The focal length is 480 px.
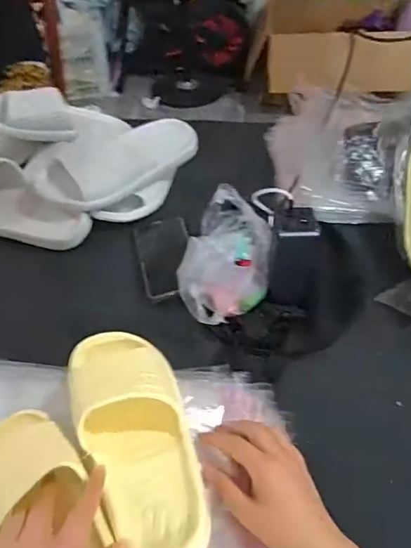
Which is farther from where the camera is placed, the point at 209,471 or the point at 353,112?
the point at 353,112

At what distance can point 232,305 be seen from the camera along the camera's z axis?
58.9cm

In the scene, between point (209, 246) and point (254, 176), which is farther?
point (254, 176)

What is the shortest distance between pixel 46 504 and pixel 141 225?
1.545 feet

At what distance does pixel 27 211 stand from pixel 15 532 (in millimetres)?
509

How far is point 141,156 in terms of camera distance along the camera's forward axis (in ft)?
2.488

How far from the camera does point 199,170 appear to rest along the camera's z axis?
1193 mm

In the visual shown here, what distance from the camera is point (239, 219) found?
2.245ft

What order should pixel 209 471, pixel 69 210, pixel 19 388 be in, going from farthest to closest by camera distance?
1. pixel 69 210
2. pixel 19 388
3. pixel 209 471

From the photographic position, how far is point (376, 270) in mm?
673

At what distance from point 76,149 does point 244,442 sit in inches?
19.27

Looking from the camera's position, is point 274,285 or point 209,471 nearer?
point 209,471

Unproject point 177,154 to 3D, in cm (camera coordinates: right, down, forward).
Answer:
(-4.7, -19.5, 79.1)

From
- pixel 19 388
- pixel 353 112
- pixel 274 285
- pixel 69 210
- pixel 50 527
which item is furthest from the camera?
pixel 353 112

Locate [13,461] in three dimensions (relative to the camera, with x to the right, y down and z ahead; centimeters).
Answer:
(-18.5, 18.0, 44.3)

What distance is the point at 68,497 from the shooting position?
0.368 m

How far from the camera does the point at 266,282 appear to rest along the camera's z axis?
625 mm

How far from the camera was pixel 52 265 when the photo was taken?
0.736 m

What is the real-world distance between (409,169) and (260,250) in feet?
0.892

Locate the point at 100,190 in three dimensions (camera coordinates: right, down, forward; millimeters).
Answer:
(-163, -129, 737)

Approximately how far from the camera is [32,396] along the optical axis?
0.490 metres

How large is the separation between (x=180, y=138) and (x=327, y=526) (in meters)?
0.610

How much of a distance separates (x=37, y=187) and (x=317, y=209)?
0.442m
